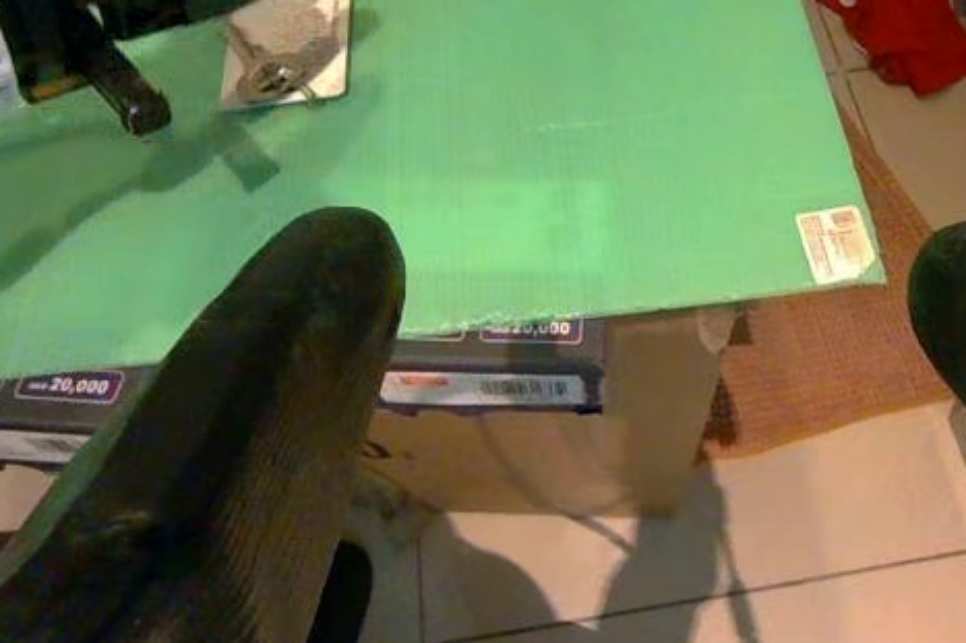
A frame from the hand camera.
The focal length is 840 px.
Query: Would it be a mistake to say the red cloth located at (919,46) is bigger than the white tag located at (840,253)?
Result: No
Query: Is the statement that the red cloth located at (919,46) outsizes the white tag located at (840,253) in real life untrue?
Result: No
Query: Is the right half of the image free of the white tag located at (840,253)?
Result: No
